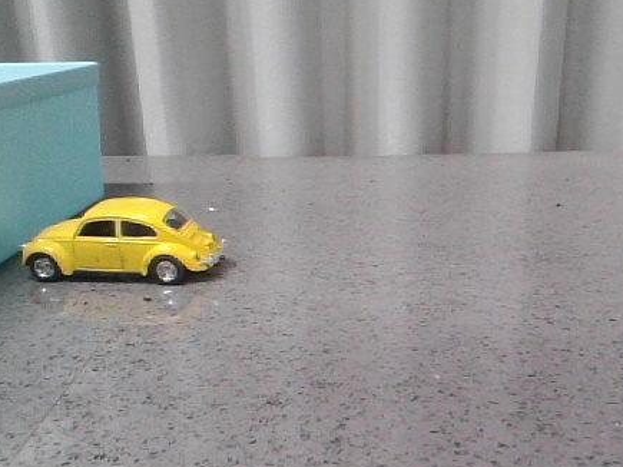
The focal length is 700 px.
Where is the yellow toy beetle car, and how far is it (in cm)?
(152, 237), 37.9 cm
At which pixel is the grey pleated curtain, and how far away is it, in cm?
(184, 68), 71.6 cm
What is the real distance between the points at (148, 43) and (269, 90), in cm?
12.6
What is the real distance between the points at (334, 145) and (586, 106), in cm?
27.7
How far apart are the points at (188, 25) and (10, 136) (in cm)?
35.2
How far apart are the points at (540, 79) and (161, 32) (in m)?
0.376
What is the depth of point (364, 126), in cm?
77.3
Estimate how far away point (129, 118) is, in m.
0.813
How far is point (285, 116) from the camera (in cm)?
70.9
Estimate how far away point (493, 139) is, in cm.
72.8
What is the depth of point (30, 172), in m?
0.446
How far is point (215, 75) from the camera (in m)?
0.760
